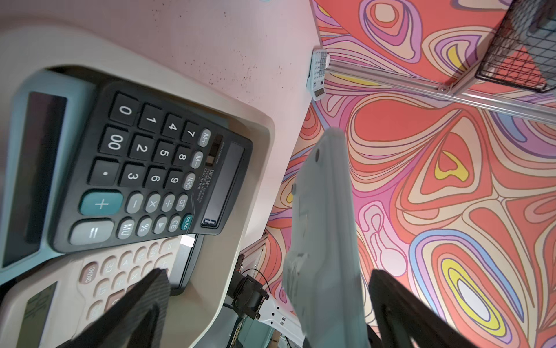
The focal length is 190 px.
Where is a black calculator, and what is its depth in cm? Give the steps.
Location: (157, 173)
Edges: (73, 158), (226, 219)
Size in pixels = sqrt((226 - 73)**2 + (219 - 158)**2) = 165 px
True size ~ 14.9 cm
Distance = focal length * true size / size in pixels = 190 * 14.9 / 165 = 17.2 cm
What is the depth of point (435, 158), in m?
0.671
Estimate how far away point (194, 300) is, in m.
0.297
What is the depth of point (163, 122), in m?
0.155
